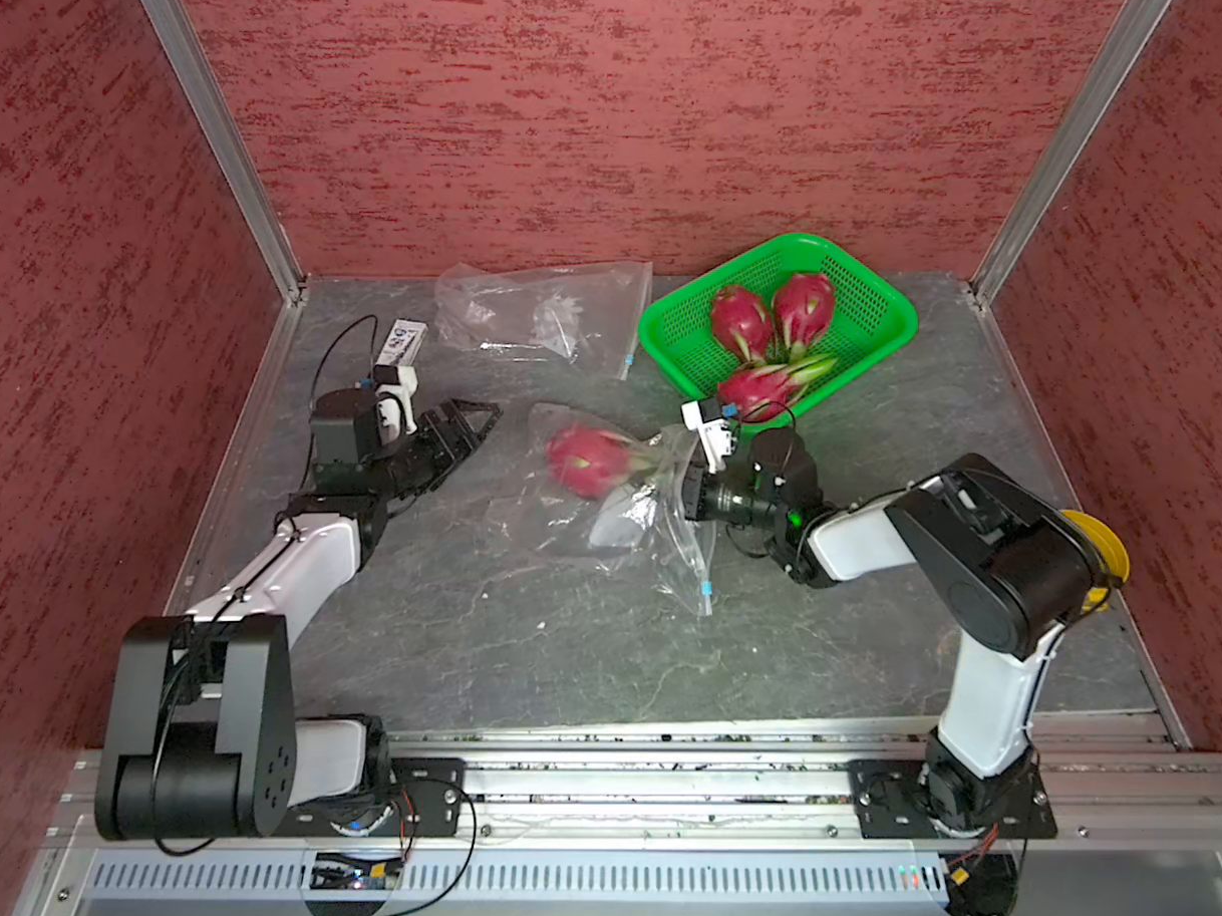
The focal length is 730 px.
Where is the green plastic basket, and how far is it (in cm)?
(873, 317), 112.7 cm
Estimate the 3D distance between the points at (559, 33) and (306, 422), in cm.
64.6
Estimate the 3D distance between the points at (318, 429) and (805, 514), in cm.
50.6
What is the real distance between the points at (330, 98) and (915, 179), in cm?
86.0
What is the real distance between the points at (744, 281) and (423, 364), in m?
0.52
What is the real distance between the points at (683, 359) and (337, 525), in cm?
62.8
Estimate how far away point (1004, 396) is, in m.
1.11
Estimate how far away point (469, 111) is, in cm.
101.5
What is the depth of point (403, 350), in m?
1.12
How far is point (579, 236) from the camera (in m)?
1.19
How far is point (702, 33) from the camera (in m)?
0.93
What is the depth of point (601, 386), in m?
1.10
